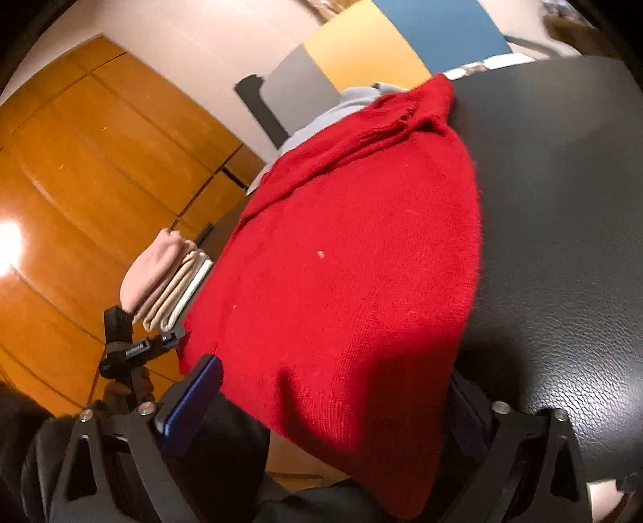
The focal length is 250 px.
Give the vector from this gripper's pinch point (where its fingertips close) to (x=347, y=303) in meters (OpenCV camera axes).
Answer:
(0.016, -0.021, 0.037)

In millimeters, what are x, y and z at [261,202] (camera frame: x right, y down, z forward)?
(-114, -149, 447)

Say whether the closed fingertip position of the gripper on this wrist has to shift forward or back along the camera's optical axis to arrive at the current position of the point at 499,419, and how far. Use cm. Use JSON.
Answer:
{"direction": "back", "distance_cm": 7.3}

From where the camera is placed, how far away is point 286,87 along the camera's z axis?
906 mm

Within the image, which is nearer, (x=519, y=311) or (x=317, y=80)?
(x=519, y=311)

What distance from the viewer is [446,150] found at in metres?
0.189

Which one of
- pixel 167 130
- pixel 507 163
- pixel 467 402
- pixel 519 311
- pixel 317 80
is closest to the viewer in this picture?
pixel 467 402

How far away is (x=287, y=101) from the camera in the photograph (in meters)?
0.963

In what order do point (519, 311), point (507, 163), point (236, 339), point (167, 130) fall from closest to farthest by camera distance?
point (519, 311) < point (507, 163) < point (236, 339) < point (167, 130)

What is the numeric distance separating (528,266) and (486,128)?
7.17 inches

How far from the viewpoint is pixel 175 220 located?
1134mm

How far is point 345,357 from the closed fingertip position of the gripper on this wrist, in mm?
19

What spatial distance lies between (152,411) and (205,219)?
4.571ft

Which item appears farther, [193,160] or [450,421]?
[193,160]

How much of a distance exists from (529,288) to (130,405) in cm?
53.6

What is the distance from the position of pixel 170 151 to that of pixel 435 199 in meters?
1.557

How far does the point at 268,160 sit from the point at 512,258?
1.820 metres

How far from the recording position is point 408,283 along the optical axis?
0.461ft

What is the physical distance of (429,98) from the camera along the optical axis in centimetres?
23.9

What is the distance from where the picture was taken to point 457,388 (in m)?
0.083

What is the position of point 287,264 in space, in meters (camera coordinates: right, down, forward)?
(-0.035, -0.017, 0.255)

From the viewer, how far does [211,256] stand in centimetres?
66.1

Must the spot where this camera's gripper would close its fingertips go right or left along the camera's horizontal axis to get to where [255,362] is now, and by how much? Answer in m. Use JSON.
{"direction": "left", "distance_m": 0.059}

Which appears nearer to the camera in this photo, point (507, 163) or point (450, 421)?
point (450, 421)

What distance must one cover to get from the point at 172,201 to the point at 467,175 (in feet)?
4.585

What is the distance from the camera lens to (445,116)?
215 mm

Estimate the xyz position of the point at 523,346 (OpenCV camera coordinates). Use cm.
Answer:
(9.9, 3.2, 8.8)
